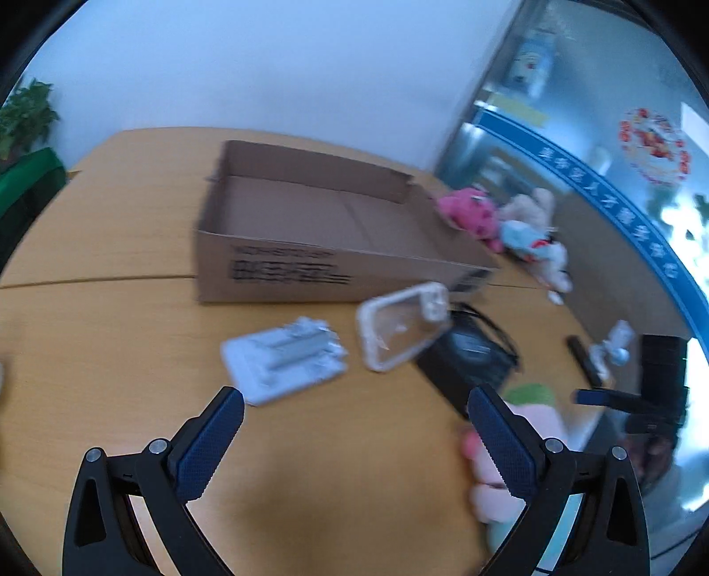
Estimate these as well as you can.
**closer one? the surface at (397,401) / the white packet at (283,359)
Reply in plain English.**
The white packet at (283,359), by the look of it.

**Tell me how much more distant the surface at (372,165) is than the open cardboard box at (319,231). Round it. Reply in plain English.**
Approximately 0.14 m.

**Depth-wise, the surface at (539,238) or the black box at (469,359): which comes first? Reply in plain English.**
Looks like the black box at (469,359).

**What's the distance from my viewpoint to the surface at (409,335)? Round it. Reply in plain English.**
Close to 0.34 m.

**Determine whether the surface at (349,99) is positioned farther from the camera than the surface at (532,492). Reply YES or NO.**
YES

